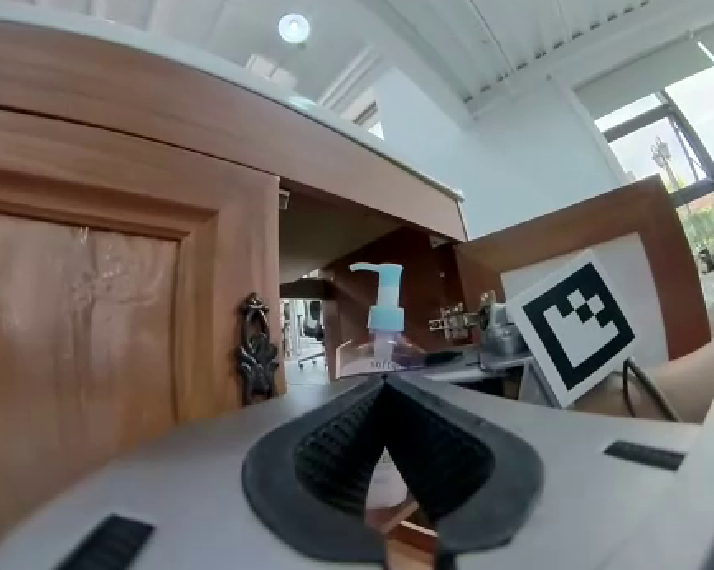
What's the distance to the surface at (449, 236) from the camera position? No need to be exact. Answer: about 30 centimetres
Distance of the surface at (508, 219) from the lens? No need to be exact. Answer: about 203 centimetres
please estimate depth for the surface at (165, 170)
No need to be exact. Answer: about 10 centimetres
Estimate depth: the surface at (399, 246). No need to be exact. Answer: about 45 centimetres
I want to know how far the surface at (357, 420) is from the camera. No need to be exact. Answer: about 9 centimetres
Next, the distance between the surface at (508, 219) and the surface at (406, 35). No need to be exact. Answer: about 190 centimetres
